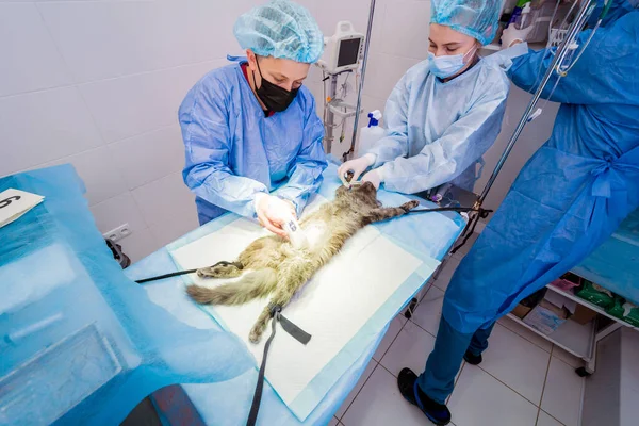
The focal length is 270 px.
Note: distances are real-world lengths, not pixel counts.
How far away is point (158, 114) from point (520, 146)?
3.12 m

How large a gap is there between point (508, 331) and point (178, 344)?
8.97 feet

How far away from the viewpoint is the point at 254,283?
3.61ft

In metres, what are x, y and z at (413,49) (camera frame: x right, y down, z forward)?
(0.90, -1.56, 2.60)

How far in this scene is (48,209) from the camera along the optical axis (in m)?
1.07

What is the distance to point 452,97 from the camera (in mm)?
1556

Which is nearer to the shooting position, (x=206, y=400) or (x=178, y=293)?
(x=206, y=400)

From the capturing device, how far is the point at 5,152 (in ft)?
5.16

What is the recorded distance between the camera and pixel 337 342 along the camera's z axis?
950 millimetres

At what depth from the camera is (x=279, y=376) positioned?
0.86 meters

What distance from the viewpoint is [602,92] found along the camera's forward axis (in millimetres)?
1217

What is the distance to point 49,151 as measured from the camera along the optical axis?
171 centimetres

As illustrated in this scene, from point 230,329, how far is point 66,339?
1.58ft

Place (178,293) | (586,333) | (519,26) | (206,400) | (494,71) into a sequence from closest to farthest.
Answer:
(206,400), (178,293), (494,71), (519,26), (586,333)

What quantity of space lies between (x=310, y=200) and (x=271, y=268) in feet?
1.94

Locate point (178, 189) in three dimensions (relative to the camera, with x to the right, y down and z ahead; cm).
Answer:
(-130, -22, 250)

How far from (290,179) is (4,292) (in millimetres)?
1205

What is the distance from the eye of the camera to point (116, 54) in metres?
1.76

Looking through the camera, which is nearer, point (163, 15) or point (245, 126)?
point (245, 126)

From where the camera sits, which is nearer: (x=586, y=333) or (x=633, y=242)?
(x=633, y=242)

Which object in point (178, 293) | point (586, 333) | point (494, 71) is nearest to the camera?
point (178, 293)

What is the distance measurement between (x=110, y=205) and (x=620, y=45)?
10.1ft

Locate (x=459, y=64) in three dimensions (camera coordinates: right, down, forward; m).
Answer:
(0.73, -0.77, 1.41)
